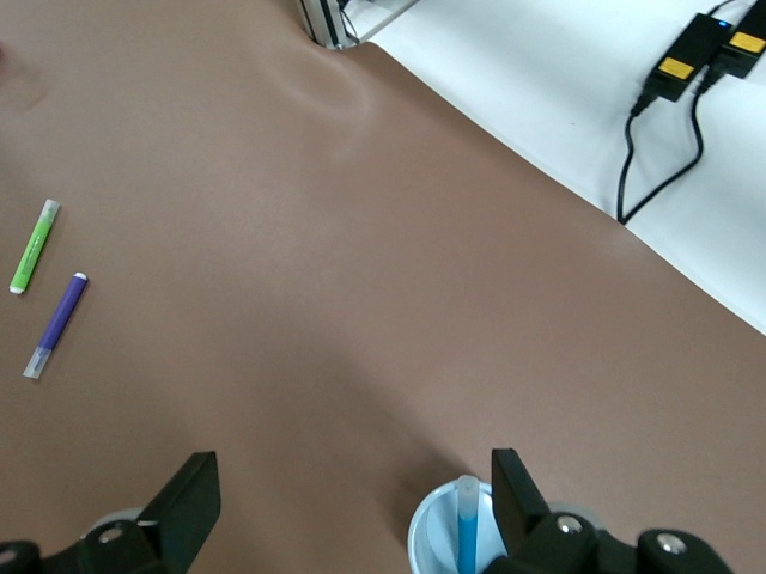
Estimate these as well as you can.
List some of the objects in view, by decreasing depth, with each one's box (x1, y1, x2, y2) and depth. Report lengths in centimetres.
green marker: [10, 200, 60, 294]; 58.0 cm
purple marker: [23, 273, 87, 379]; 56.6 cm
black power adapter: [631, 13, 731, 116]; 53.1 cm
light blue cup: [408, 481, 506, 574]; 37.8 cm
blue marker: [457, 475, 480, 574]; 32.6 cm

